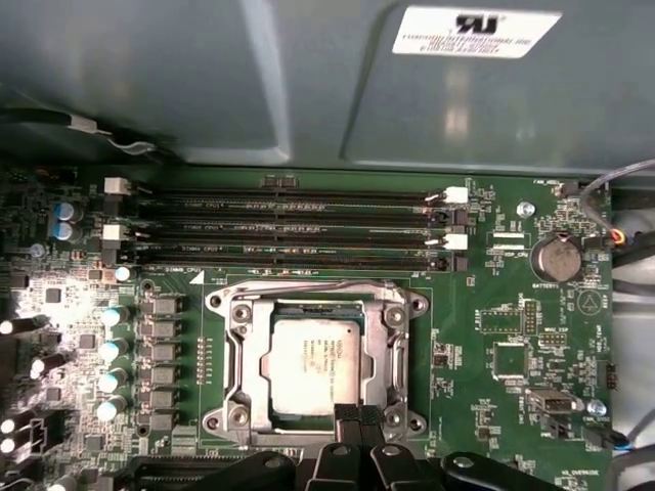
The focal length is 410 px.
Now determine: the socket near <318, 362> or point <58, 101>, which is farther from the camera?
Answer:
the socket near <318, 362>
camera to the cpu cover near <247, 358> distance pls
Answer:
18.1 cm
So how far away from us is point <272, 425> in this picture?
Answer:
18.3 cm
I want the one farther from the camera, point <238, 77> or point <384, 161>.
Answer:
point <384, 161>
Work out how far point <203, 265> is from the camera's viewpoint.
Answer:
18.7 cm
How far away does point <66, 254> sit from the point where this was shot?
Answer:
18.6 cm
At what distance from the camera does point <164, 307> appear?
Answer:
18.0 cm
